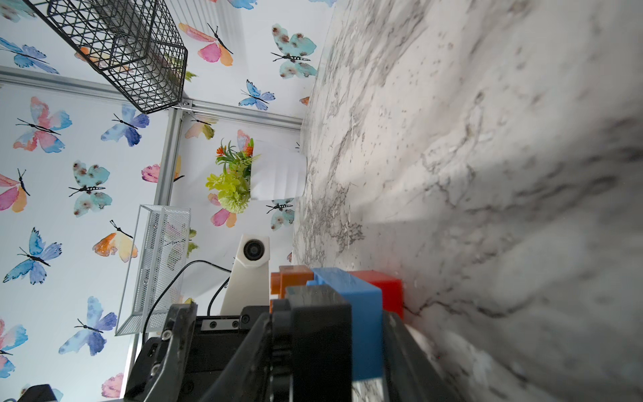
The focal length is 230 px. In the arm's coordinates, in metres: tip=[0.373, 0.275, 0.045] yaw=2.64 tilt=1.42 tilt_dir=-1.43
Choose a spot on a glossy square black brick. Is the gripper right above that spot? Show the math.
Glossy square black brick: at (317, 334)
Where the gripper would land: (410, 328)
Offset right in the picture ≈ 0.029 m (measured in the arm's xy plane; from this camera angle, the point appears left of the landing spot)
Offset up in the picture ≈ 0.000 m
Picture right, in the arm's axes = (cos(yaw), sin(yaw)) = (cos(2.64), sin(2.64)) = (-0.877, 0.481)
Picture up, in the arm's axes = (-sin(yaw), cos(yaw)) = (-0.481, -0.877)
Move = offset right × picture right + offset up × picture up = 0.029 × (-0.877, 0.481) + 0.000 × (-0.481, -0.877) = (-0.025, 0.014) m
Goal = tip + move = (0.373, 0.275) + (-0.025, 0.014) = (0.348, 0.289) m
Distance to move = √((-0.025)² + 0.014²) = 0.029 m
Lined up (within 0.02 m)? 0.029 ≥ 0.02, so no
